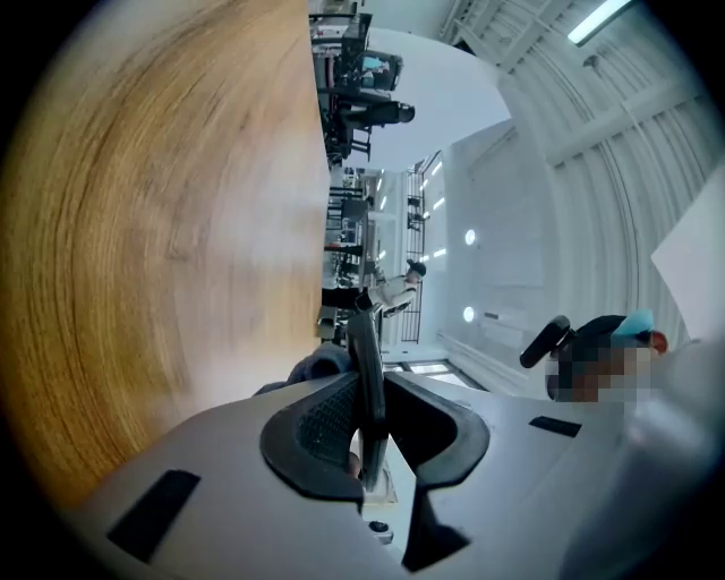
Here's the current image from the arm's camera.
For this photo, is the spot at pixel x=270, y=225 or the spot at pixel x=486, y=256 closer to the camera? the spot at pixel x=270, y=225
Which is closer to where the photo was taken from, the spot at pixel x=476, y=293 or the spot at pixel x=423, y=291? the spot at pixel x=476, y=293
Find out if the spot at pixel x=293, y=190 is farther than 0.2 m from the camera yep
